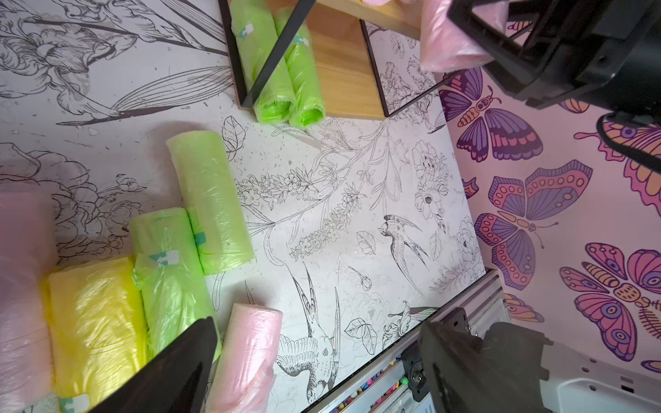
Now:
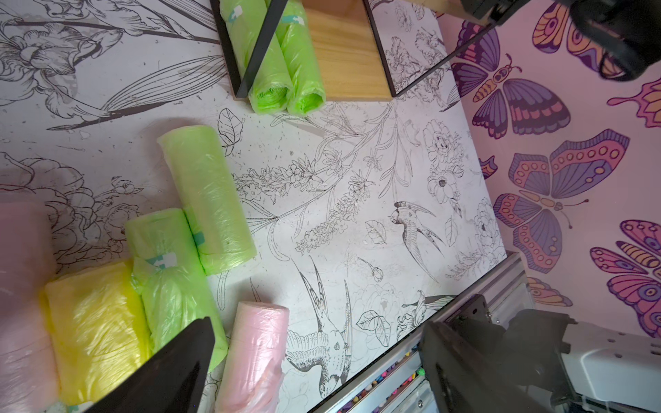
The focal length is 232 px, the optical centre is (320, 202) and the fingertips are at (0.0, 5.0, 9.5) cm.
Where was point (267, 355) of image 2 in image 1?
[260, 355]
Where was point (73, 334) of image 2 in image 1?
[74, 325]
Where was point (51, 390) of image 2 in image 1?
[45, 381]
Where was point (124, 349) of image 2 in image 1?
[122, 343]
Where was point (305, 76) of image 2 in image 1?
[308, 92]
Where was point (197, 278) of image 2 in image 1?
[196, 276]
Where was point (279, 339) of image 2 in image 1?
[272, 341]
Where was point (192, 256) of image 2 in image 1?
[192, 255]
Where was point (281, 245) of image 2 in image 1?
[276, 250]
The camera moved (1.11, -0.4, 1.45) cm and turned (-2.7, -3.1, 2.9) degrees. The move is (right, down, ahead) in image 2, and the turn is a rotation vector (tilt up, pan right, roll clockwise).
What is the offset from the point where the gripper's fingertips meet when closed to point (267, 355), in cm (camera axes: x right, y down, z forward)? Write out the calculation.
In image 1: (260, 355)
Lens distortion: small
Without the rotation = (260, 355) rotated by (2.7, 3.1, -2.9) degrees = (282, 341)
Disparity in x = 282 - 267 = 15 px
Pixels from centre = 282 - 320 = -38 px
Depth = (focal length · move right - pixels from centre · move ahead) / disparity = (232 · 1.11 - (-38) · 1.45) / 15 = (257.52 - (-55.1)) / 15 = 312.62 / 15 = 20.8 cm
Right of the camera ≈ -4.7 cm
Down from the camera ≈ 12.8 cm
From the fingertips = (right, down, depth) - fingertips = (-4.7, 12.8, 20.8) - (0.0, 5.0, 9.5) = (-4.7, 7.8, 11.3) cm
Would the fingertips close on that exact spot? no
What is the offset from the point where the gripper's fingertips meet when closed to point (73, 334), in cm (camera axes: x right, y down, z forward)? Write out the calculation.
In image 1: (74, 325)
Lens distortion: small
Without the rotation = (74, 325) rotated by (2.7, 3.1, -2.9) degrees = (110, 316)
Disparity in x = 110 - 73 = 37 px
Pixels from centre = 110 - 320 = -210 px
Depth = (focal length · move right - pixels from centre · move ahead) / disparity = (232 · 1.11 - (-210) · 1.45) / 37 = (257.52 - (-304.5)) / 37 = 562.02 / 37 = 15.2 cm
Right of the camera ≈ -16.2 cm
Down from the camera ≈ 8.1 cm
From the fingertips = (right, down, depth) - fingertips = (-16.2, 8.1, 15.2) - (0.0, 5.0, 9.5) = (-16.2, 3.1, 5.7) cm
Would the fingertips close on that exact spot? no
